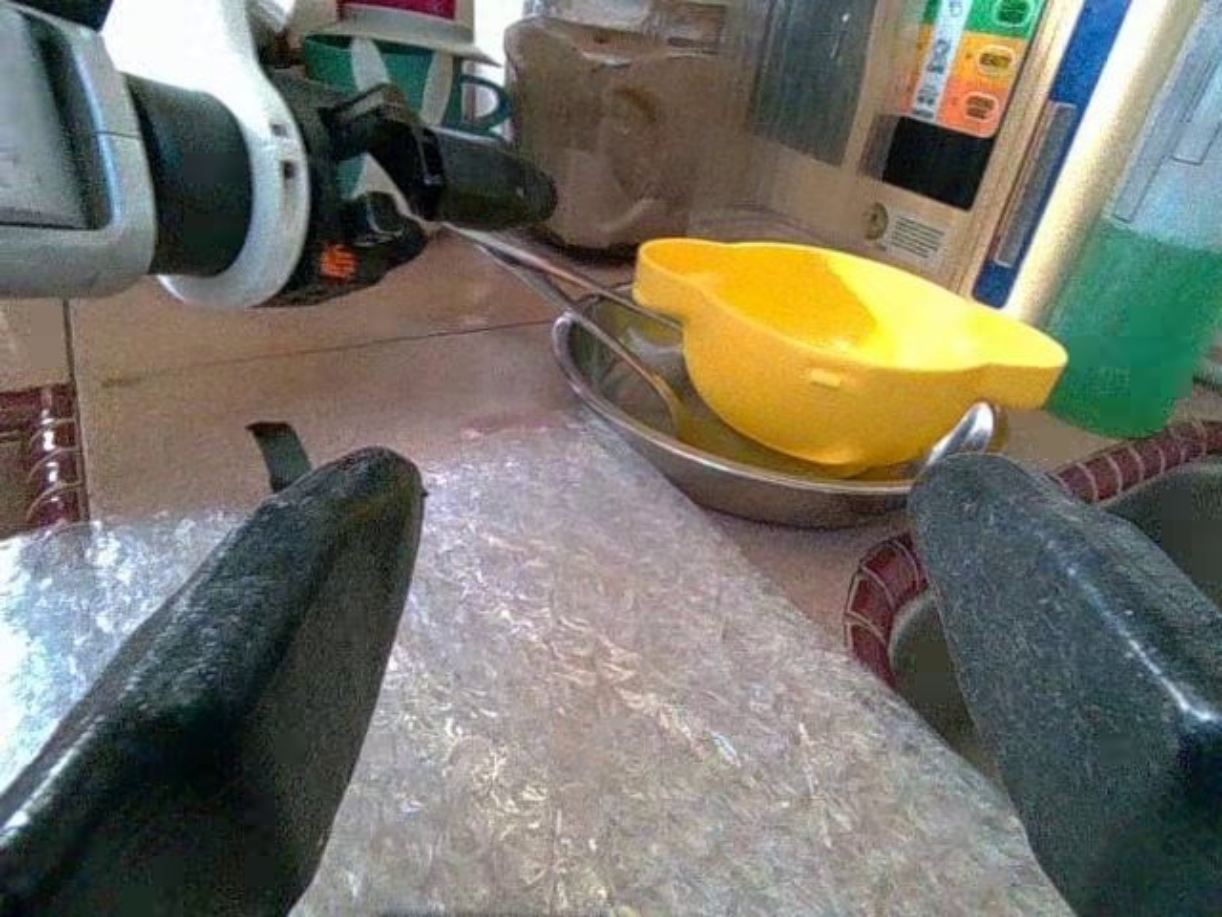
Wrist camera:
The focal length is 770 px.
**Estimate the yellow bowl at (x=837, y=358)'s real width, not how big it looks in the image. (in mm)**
Roughly 119 millimeters.

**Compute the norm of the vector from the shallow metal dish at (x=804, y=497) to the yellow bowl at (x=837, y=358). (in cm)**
Roughly 4.3 centimeters.

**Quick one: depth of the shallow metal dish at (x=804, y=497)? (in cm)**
Roughly 22.9 centimeters.

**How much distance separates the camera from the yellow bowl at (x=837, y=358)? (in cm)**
Roughly 23.0 centimeters.

